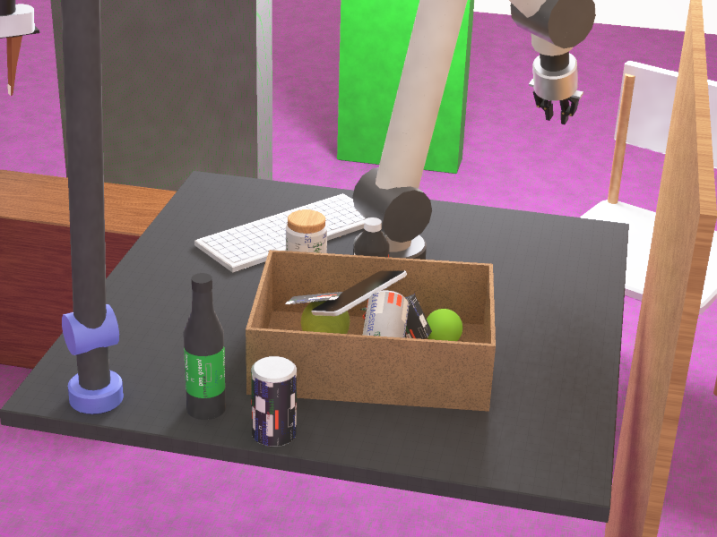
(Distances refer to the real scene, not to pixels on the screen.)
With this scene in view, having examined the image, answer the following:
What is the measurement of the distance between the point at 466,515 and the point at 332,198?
2.855 feet

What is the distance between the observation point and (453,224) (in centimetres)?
252.8

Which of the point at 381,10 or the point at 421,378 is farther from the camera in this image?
the point at 381,10

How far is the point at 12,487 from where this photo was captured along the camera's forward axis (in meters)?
2.996

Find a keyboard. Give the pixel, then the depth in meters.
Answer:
(270, 234), 2.430 meters

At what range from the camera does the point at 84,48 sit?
1603mm

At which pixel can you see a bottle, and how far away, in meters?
(203, 353), 1.868 meters

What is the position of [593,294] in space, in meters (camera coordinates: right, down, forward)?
(0.427, 0.048, 2.296)

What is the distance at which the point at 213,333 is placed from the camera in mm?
1863

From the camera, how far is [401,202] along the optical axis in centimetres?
227.5

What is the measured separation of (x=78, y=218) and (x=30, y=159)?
3.001 m

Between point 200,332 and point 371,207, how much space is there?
55.5 centimetres

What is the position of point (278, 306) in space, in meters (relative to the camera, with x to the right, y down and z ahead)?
(-0.140, 0.066, 2.202)

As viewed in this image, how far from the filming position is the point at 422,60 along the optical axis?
2198 millimetres

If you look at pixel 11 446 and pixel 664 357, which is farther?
pixel 11 446

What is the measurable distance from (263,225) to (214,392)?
615 mm

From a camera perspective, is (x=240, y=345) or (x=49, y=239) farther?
(x=49, y=239)

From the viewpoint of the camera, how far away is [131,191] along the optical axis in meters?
3.367

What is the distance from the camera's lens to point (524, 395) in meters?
2.009
